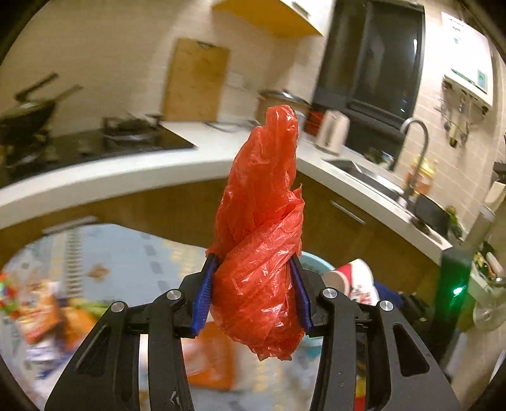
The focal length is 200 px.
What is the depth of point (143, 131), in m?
0.54
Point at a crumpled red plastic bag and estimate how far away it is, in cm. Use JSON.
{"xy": [262, 240], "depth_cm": 10.7}
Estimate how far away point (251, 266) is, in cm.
9.9
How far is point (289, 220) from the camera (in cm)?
11.5
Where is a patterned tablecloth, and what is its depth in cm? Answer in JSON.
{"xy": [126, 259], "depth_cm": 27.3}
